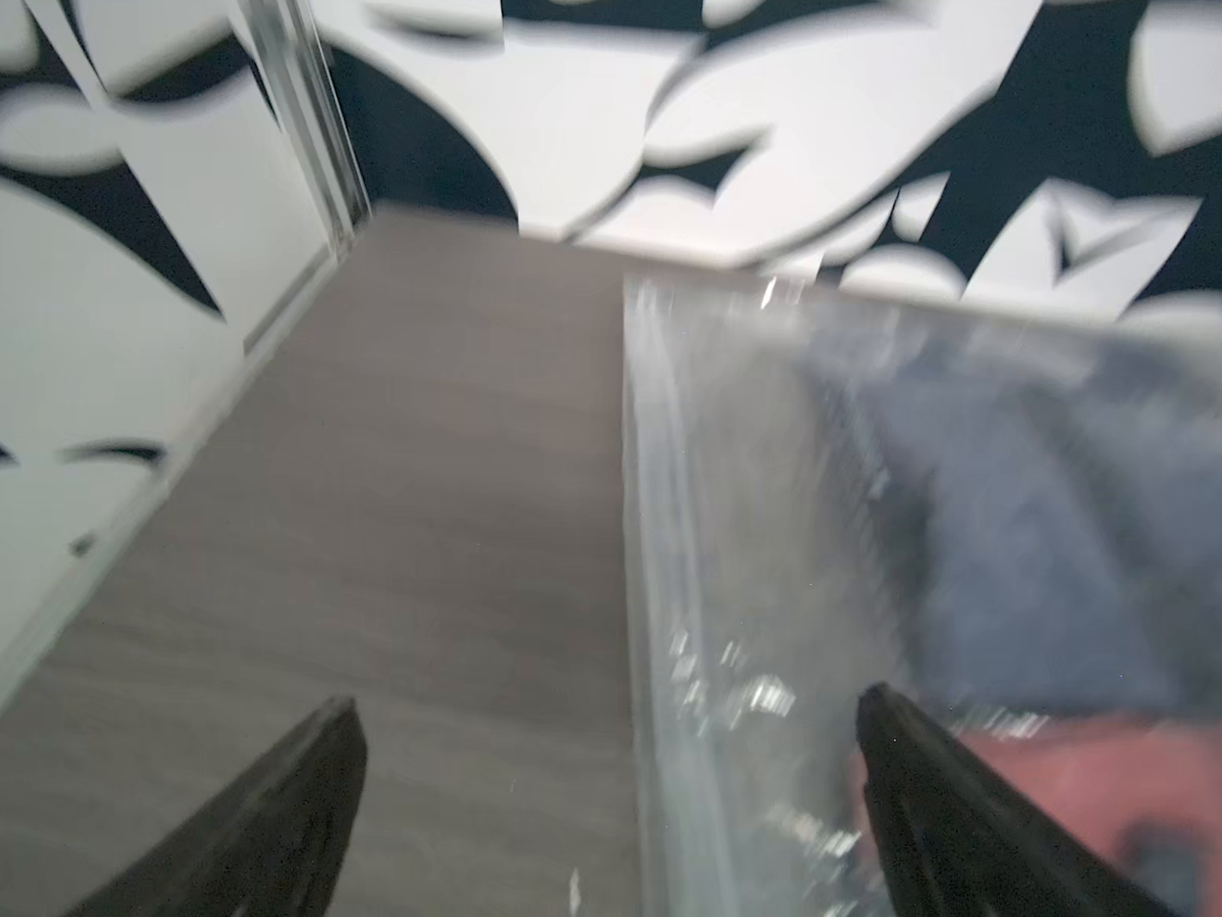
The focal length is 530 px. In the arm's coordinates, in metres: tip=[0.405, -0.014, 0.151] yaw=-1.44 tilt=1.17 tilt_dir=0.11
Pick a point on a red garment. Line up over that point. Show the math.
Red garment: pixel (1203, 781)
Where the gripper would land: (577, 823)
Offset right in the picture ≈ 0.238 m
Offset up in the picture ≈ 0.013 m
Picture right, in the arm's axes = (cos(yaw), sin(yaw)) = (cos(-1.44), sin(-1.44)) = (0.130, -0.991)
Picture up, in the arm's axes = (-sin(yaw), cos(yaw)) = (0.991, 0.130)
Move = offset right × picture right + offset up × picture up = 0.238 × (0.130, -0.991) + 0.013 × (0.991, 0.130) = (0.044, -0.234) m
Goal = tip + move = (0.405, -0.014) + (0.044, -0.234) = (0.449, -0.248) m
Length of the move = √(0.044² + (-0.234)²) = 0.238 m
Lined up before moving (within 0.02 m)? 0.238 ≥ 0.02, so no
